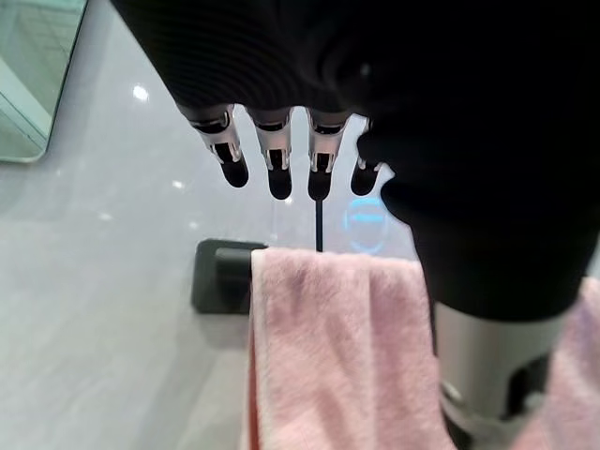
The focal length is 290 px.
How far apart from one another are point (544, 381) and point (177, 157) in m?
0.280

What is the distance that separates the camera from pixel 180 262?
0.783 feet

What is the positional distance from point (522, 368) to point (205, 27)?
4.06 inches

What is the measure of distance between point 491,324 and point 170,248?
9.12 inches

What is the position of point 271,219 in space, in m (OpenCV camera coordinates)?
(-0.032, -0.020, 0.266)

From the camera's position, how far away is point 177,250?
241mm

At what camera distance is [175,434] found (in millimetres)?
205

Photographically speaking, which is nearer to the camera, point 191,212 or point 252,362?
point 252,362

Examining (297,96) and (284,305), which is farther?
(284,305)

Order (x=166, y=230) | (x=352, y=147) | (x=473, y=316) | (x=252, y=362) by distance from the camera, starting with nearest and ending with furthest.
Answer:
(x=473, y=316)
(x=252, y=362)
(x=166, y=230)
(x=352, y=147)

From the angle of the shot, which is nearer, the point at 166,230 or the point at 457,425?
the point at 457,425

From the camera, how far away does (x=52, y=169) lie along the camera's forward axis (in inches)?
9.20

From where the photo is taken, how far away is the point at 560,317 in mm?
63

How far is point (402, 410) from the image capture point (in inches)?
7.92

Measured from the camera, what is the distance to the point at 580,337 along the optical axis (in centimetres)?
22.4

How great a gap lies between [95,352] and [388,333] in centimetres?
20.9

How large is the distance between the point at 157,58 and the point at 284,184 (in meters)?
0.101

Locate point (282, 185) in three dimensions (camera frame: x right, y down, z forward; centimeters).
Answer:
(-1.4, -3.3, 16.7)

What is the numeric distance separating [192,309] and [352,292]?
12.4 cm

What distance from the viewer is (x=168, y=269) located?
0.235 metres

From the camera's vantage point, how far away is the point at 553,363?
0.713 feet

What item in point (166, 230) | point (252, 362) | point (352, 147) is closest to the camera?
point (252, 362)

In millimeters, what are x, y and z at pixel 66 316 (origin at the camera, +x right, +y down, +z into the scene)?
(-172, 53, 210)
